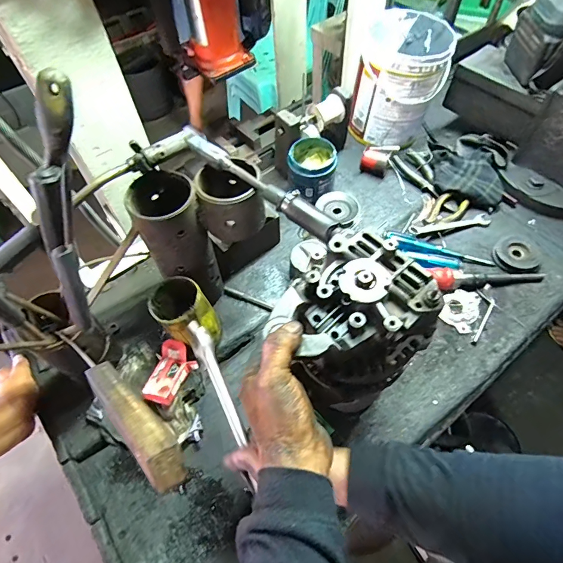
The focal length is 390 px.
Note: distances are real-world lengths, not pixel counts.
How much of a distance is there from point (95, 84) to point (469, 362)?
74.1 centimetres

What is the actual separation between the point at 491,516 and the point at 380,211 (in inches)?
22.27

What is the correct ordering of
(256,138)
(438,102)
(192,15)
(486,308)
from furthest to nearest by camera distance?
(256,138)
(438,102)
(192,15)
(486,308)

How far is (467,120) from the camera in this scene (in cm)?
85.1

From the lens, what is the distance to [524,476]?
0.31m

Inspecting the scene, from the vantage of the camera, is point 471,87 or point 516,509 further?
point 471,87

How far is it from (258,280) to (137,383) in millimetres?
260

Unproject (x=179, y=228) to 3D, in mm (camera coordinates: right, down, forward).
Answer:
(-132, -68, 497)

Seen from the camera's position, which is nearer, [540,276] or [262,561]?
[262,561]

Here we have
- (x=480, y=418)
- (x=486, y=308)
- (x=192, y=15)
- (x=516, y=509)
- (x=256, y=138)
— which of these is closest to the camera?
(x=516, y=509)

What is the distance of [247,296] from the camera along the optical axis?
663mm

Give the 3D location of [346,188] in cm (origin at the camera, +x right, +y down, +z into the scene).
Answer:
(13.8, -19.6, 81.4)

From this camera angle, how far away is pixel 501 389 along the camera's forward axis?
4.550 ft

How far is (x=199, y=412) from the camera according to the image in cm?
57.7

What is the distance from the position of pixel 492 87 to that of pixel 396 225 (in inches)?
12.89

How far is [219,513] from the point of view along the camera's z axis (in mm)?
516

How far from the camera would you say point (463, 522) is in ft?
1.02

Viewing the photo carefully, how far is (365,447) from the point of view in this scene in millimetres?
357

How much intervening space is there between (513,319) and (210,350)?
1.603 ft

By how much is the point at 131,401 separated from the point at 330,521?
165mm

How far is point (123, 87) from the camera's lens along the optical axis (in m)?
0.65

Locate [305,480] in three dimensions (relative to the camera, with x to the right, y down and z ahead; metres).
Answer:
(0.017, 0.145, 0.282)
